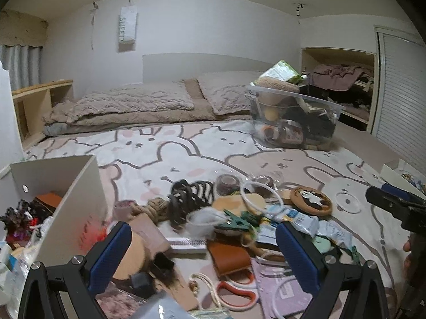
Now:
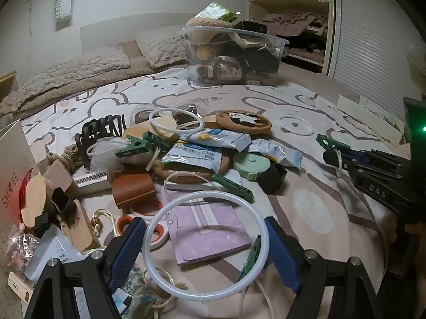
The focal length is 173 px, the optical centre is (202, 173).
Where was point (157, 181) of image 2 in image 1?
[248, 254]
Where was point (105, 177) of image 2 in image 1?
[203, 245]
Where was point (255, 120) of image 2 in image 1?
[321, 201]
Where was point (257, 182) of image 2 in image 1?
hidden
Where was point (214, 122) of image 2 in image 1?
[288, 199]
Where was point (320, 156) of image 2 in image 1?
[366, 236]
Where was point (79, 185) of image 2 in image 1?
[173, 247]
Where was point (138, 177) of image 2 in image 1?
[235, 250]
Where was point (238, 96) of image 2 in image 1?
[300, 165]
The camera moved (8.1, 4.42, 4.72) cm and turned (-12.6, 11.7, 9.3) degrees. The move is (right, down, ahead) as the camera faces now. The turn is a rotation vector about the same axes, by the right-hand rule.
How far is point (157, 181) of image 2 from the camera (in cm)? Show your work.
Same point in image 1: (248, 254)
Lens distortion: too large to triangulate
Depth by eye ≈ 19.3 cm
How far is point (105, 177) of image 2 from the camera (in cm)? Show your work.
Same point in image 1: (203, 245)
Lens distortion: too large to triangulate
Depth by eye ≈ 18.0 cm
